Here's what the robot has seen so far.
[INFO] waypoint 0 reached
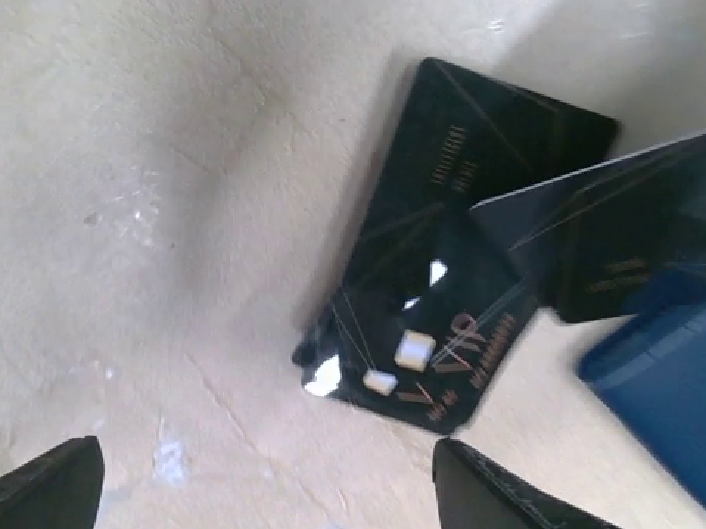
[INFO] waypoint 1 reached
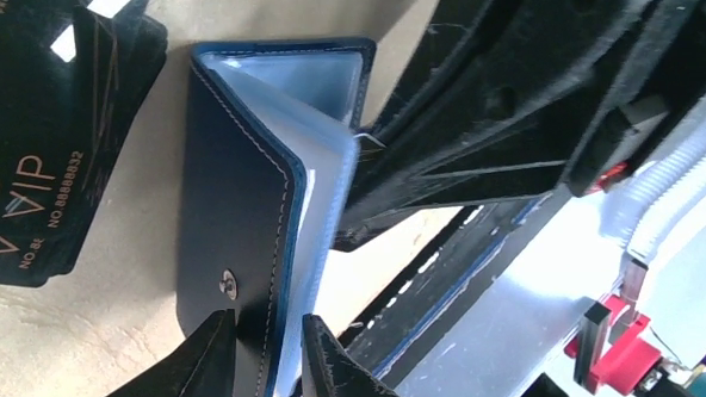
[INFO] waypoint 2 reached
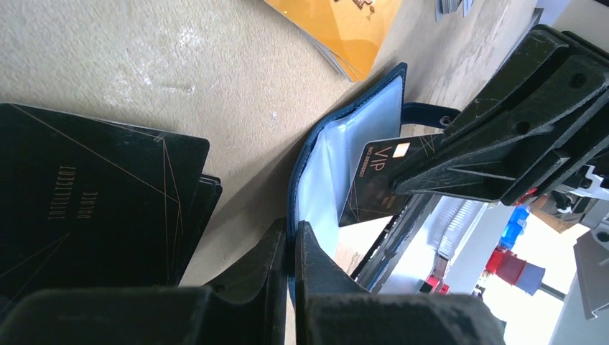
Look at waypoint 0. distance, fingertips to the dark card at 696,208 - 10.6 centimeters
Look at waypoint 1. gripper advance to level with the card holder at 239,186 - 2.2 centimeters
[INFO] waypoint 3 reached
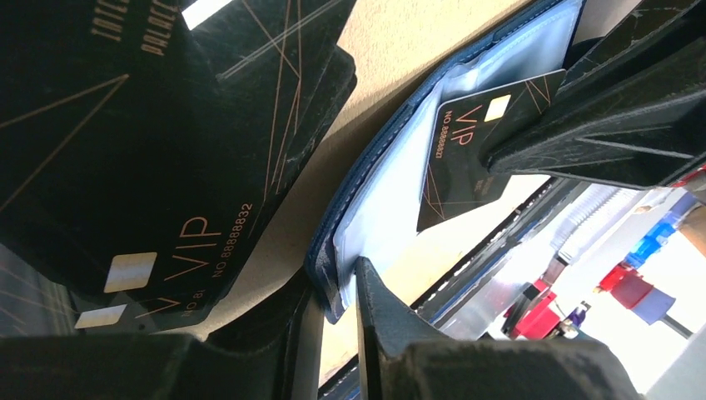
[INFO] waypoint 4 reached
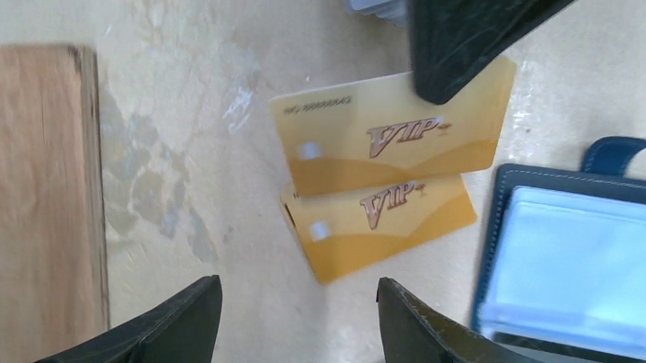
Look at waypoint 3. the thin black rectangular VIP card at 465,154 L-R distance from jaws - 5.3 centimeters to the right
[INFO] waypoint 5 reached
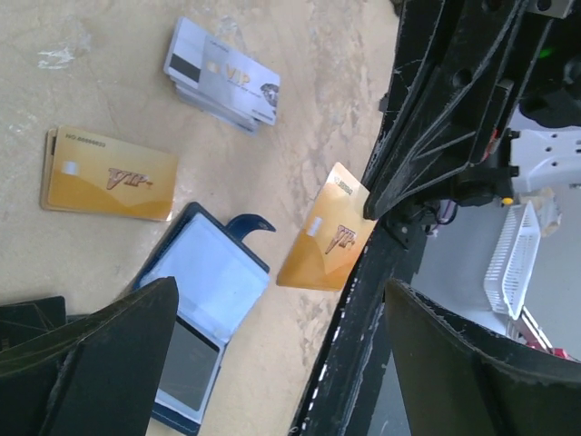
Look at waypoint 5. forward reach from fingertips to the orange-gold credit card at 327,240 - 3.6 centimeters
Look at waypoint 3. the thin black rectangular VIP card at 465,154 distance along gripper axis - 3.4 centimeters
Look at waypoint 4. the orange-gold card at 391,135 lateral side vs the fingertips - right
